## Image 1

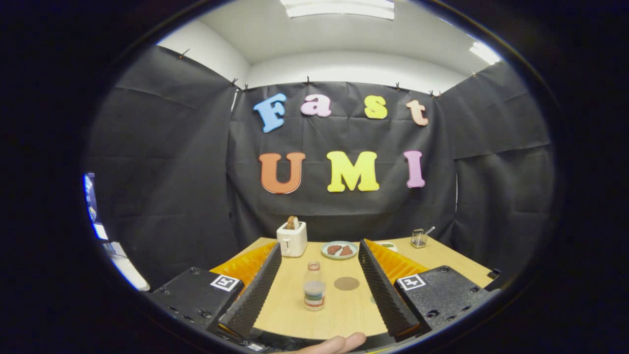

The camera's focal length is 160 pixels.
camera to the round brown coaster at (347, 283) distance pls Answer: About 46.4 centimeters
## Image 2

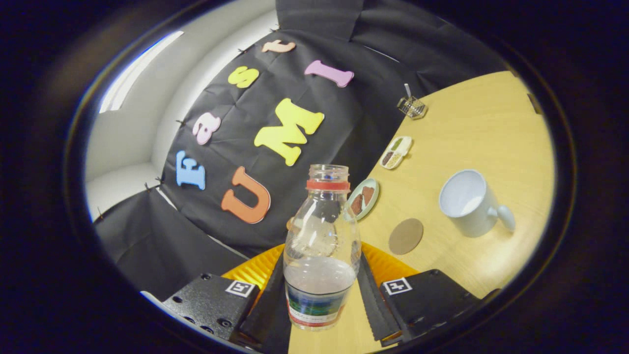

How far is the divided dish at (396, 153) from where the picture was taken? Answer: About 59.3 centimeters
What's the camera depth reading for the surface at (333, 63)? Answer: About 73.0 centimeters
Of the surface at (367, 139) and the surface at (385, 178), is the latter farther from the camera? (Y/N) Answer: N
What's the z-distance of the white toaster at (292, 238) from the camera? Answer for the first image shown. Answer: About 71.0 centimeters
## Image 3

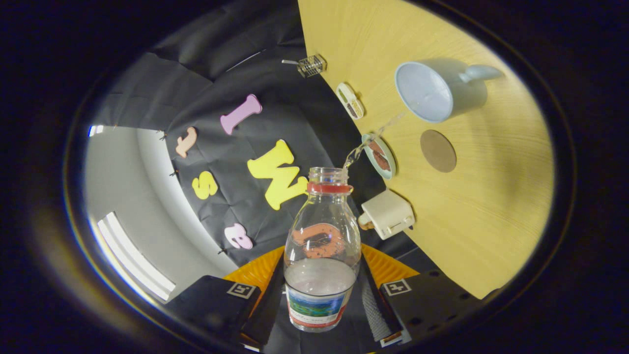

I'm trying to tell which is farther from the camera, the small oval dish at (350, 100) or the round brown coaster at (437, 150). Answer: The small oval dish
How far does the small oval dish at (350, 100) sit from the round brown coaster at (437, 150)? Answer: About 35.4 centimeters
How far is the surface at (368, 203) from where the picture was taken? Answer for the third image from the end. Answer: About 99.7 centimeters
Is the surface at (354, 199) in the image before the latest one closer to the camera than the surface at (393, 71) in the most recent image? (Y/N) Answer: N
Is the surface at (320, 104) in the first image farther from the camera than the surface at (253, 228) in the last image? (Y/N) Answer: Y
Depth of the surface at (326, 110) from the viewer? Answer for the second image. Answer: About 78.2 centimeters
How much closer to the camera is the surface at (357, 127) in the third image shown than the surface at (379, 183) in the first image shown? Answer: 40.5 centimeters
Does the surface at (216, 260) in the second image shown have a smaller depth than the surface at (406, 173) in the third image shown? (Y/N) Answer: N
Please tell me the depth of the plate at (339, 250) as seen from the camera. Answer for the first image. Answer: About 79.0 centimeters
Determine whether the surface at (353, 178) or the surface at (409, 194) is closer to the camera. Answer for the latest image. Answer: The surface at (409, 194)
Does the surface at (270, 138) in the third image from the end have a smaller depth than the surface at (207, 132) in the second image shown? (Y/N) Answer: N
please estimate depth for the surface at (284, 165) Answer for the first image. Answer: About 105.3 centimeters
